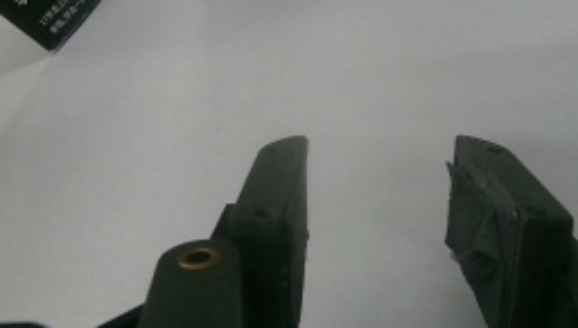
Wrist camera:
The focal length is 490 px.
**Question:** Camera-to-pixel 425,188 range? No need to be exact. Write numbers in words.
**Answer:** one hundred forty-one millimetres

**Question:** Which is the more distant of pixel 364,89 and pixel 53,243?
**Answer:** pixel 53,243

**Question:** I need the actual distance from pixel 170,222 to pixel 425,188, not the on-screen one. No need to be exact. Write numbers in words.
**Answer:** ninety-seven millimetres

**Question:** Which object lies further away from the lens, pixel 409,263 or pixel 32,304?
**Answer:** pixel 32,304

